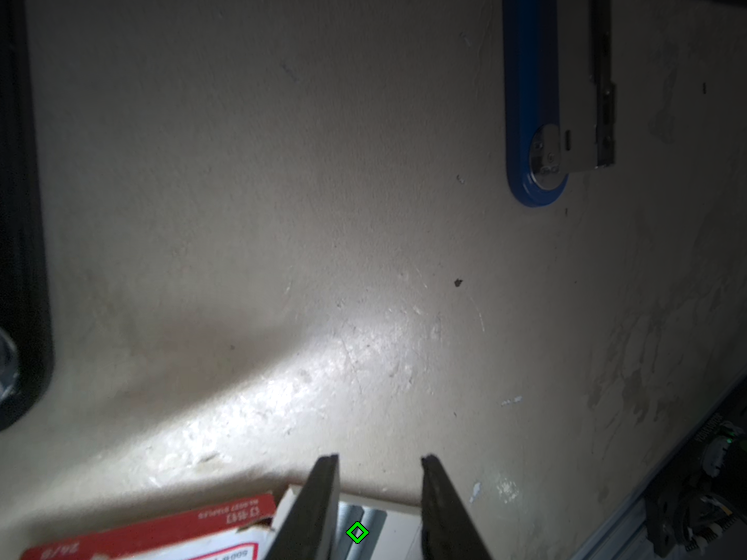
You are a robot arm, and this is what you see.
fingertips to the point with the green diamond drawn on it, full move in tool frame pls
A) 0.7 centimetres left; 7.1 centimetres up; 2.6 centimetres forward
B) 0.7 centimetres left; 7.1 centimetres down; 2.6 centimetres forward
B
